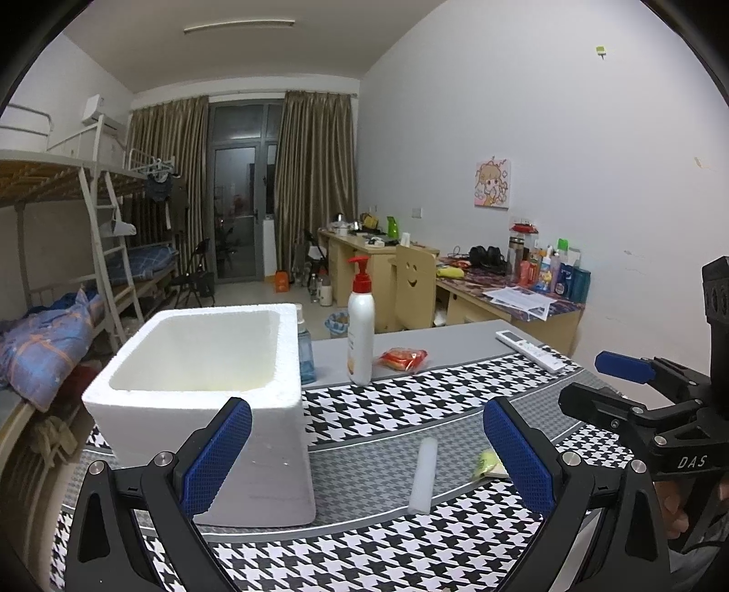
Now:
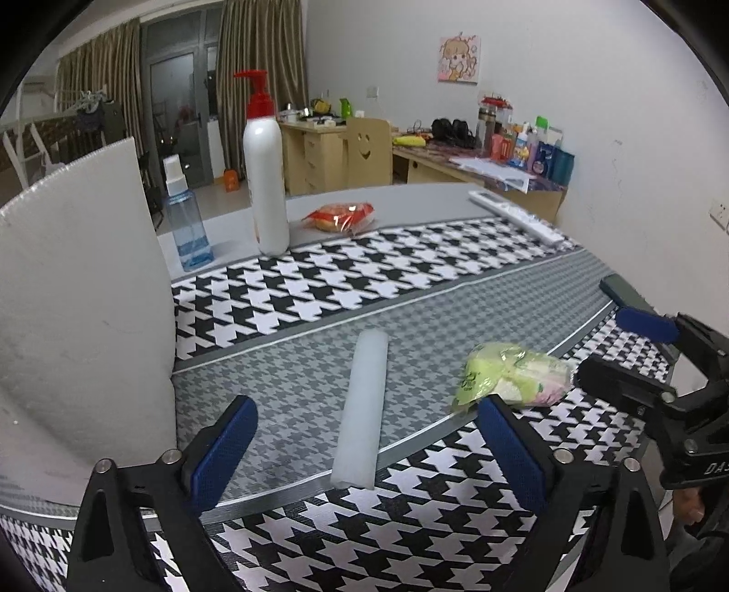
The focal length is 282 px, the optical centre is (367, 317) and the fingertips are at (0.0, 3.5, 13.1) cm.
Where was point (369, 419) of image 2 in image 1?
[428, 482]
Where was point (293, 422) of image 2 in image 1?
[386, 483]
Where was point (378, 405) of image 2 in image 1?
[432, 476]
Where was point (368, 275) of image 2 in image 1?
[424, 404]
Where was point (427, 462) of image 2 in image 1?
[457, 504]
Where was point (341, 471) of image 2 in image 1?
[414, 505]
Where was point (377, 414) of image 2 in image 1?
[431, 480]
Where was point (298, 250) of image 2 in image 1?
[377, 382]
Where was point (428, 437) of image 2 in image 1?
[458, 492]
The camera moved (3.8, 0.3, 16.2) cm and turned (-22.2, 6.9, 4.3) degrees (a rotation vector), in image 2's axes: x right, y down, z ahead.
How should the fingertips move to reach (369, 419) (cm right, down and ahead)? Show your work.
Same point in image 1: (428, 482)
Lens distortion: too large to triangulate
Depth ≈ 15.2 cm
Right of the camera ≈ 0.1 cm
Down from the camera ≈ 5.8 cm
Offset = (right, down, depth) − fingertips = (0.1, 5.8, 15.2) − (0.0, 3.5, 13.1) = (0.1, 2.3, 2.1) cm
Is that point where the fingertips would close? no
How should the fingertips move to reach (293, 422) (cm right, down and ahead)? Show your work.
Same point in image 1: (386, 483)
Lens distortion: too large to triangulate
Depth ≈ 15.6 cm
Right of the camera ≈ -4.4 cm
Down from the camera ≈ 6.3 cm
Offset = (right, down, depth) − fingertips = (-4.4, 6.3, 15.6) − (0.0, 3.5, 13.1) = (-4.4, 2.8, 2.5) cm
Is that point where the fingertips would close? no
